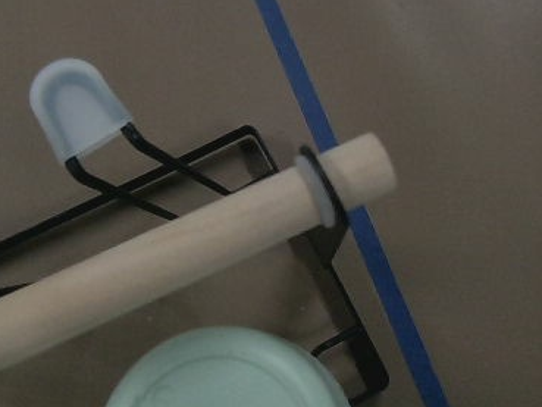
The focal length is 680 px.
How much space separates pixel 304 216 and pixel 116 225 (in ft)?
0.662

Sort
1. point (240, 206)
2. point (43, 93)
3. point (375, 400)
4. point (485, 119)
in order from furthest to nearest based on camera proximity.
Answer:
point (485, 119) → point (375, 400) → point (43, 93) → point (240, 206)

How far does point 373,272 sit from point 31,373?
0.533 ft

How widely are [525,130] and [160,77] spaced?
0.182m

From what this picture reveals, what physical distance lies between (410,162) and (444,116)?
0.094 ft

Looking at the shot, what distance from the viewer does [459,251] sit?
32.0 cm

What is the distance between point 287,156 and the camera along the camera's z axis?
13.04 inches

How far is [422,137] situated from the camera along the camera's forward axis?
1.083 feet

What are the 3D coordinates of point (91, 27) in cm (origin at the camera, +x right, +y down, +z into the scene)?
(-9.3, -9.1, 34.8)

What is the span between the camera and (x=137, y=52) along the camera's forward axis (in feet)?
1.129

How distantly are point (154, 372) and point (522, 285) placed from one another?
209mm

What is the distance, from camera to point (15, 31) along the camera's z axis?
350mm

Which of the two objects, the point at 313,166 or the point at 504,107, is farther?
the point at 504,107

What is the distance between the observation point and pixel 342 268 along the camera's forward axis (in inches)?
12.63

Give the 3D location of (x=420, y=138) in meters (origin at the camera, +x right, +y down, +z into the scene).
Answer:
(0.073, -0.031, 0.330)

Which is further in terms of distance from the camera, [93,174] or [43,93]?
[93,174]

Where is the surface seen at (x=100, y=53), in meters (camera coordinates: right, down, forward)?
(-0.087, -0.077, 0.345)

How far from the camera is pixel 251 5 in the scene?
0.346 m

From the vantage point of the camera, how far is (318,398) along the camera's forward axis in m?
0.162

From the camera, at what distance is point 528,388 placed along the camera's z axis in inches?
12.14

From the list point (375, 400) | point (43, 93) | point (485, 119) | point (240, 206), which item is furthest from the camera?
point (485, 119)

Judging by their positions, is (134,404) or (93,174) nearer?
(134,404)
